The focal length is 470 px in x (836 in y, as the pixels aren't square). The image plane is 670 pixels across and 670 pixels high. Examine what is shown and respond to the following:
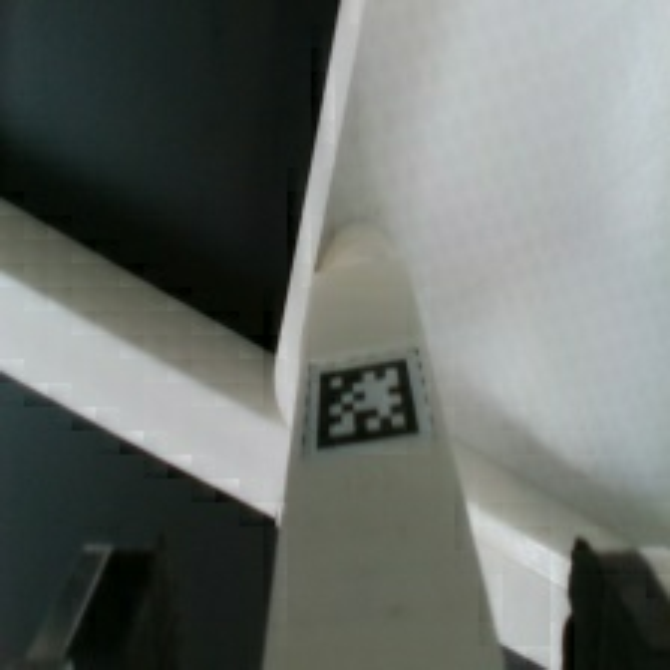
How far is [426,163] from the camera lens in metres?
0.17

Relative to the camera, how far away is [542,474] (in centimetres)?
19.4

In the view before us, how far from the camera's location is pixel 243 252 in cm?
18.0

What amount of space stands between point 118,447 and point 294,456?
13.8 centimetres

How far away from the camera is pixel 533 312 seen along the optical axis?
180 millimetres

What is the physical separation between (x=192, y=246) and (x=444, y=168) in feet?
0.31

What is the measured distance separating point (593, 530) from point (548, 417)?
3.4 centimetres

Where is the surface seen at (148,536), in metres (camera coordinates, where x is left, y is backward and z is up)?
(0.084, -0.207, -0.051)

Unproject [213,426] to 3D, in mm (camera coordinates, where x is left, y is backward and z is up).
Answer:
(44, -165, -19)

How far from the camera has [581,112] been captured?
165mm

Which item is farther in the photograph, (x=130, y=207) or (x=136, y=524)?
(x=136, y=524)

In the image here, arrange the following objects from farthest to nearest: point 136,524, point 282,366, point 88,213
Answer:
point 136,524
point 88,213
point 282,366

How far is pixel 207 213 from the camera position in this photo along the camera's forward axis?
0.18 m

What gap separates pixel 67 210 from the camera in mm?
178

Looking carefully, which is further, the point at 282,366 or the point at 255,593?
the point at 255,593

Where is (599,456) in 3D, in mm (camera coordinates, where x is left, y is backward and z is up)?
(-105, -192, -29)

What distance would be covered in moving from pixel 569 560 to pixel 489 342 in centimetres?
5.3

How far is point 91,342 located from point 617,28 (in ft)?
0.61

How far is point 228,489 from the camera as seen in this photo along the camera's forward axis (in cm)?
17.0

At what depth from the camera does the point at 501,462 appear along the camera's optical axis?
193 millimetres

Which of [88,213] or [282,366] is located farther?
[88,213]

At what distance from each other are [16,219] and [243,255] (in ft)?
0.27

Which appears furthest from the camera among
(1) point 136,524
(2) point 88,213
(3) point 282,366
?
(1) point 136,524
